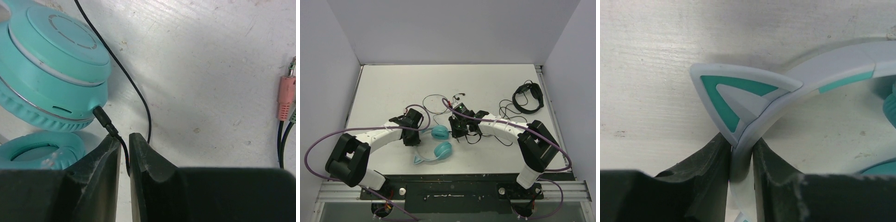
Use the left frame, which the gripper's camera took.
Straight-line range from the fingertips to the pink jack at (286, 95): 12.1 centimeters.
